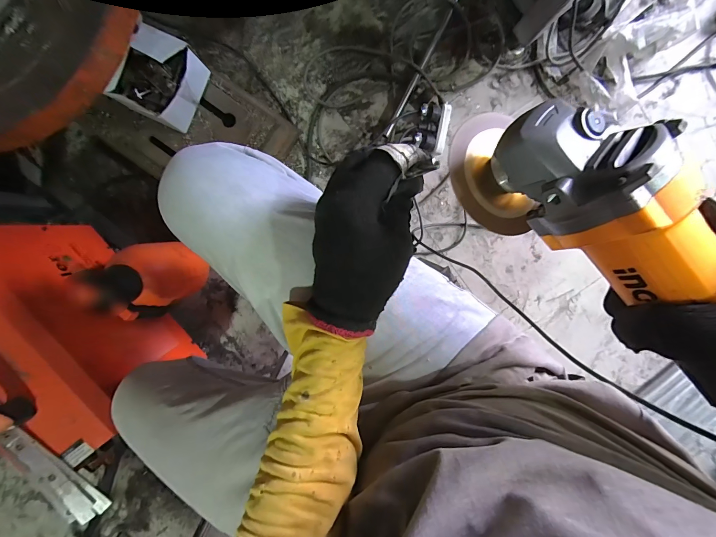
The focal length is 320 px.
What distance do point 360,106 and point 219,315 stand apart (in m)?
0.653

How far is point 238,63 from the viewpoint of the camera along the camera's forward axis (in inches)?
30.95

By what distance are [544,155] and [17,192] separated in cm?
109.5

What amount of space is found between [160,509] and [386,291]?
3.862ft

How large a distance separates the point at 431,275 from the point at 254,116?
23.35 inches

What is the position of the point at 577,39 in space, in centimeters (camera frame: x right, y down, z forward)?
(54.3, -56.4, 79.5)

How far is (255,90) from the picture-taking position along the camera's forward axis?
0.813m

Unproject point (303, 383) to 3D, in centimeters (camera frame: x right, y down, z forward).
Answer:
(-4.5, 9.4, 26.4)

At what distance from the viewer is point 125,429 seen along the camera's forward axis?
1.493ft

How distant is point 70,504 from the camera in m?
0.532

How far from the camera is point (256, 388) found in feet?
1.374

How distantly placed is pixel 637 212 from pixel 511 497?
0.169 metres

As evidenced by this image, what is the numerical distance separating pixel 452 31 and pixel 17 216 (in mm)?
1121

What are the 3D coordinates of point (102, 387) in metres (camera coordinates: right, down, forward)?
(-0.440, 0.206, 0.555)

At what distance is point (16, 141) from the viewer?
264 mm

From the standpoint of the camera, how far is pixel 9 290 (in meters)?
0.532

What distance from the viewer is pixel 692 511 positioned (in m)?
0.161

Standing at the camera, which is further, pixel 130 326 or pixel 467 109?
pixel 467 109

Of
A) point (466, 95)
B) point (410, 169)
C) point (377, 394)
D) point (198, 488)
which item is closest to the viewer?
point (410, 169)

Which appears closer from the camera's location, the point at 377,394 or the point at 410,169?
the point at 410,169

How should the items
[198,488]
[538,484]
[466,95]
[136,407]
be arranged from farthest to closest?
1. [466,95]
2. [136,407]
3. [198,488]
4. [538,484]

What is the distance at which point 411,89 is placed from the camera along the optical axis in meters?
0.773
